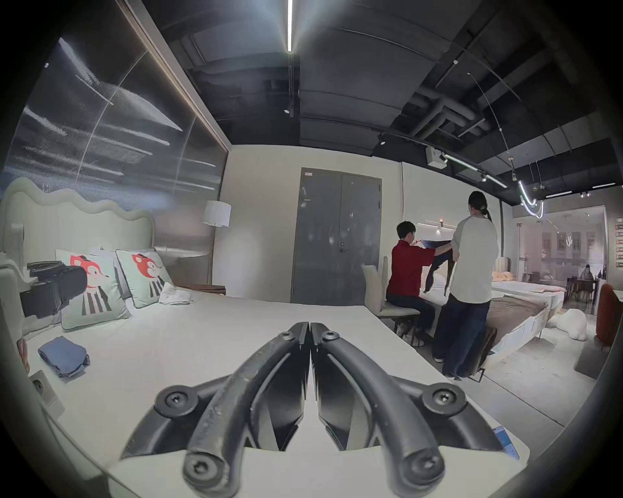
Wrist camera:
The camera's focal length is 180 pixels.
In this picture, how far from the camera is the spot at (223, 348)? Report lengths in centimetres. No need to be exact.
60 centimetres
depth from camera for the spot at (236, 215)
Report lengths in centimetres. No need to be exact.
282 centimetres
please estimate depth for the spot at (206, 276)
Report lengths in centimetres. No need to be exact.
255 centimetres
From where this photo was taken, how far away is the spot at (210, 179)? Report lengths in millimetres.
2451 millimetres
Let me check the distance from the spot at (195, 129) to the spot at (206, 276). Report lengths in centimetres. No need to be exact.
213 centimetres
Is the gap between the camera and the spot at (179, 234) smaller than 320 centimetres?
yes
